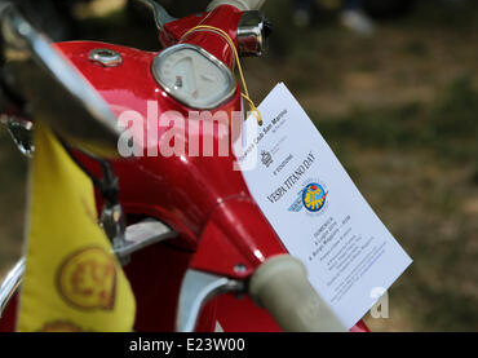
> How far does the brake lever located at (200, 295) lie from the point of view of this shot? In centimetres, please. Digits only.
96.1
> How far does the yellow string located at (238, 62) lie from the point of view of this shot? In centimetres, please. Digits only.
115.8
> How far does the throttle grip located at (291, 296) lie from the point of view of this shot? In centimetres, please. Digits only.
91.8
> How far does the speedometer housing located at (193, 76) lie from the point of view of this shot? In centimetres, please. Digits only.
105.9
